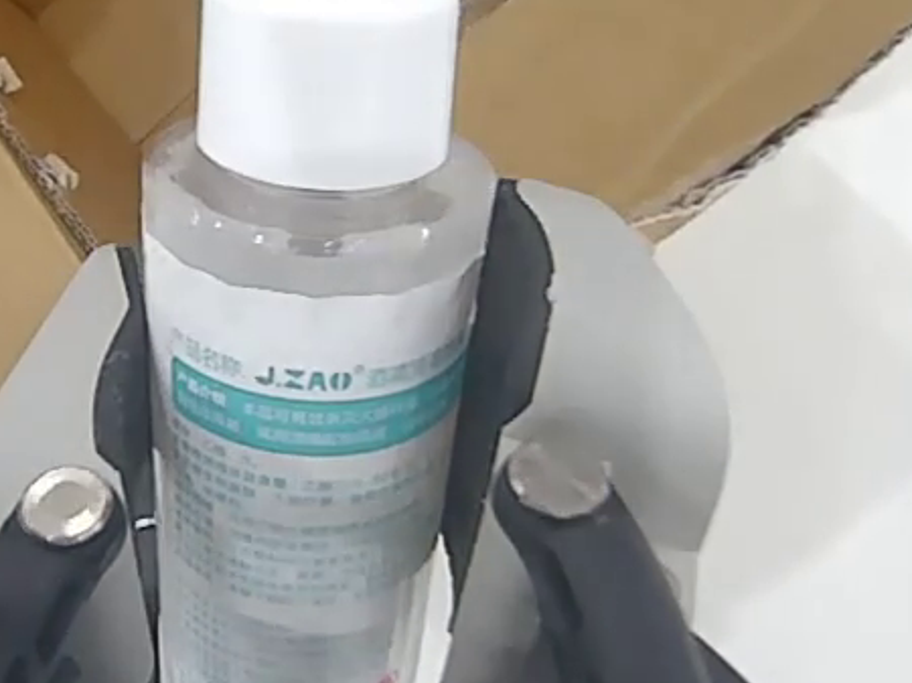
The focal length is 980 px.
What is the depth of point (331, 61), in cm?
8.9
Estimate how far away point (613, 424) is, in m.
0.092
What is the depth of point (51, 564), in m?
0.081
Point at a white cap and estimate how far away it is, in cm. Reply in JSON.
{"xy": [325, 82], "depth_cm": 9.0}
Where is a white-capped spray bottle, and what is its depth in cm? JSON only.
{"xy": [317, 215], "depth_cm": 9.4}
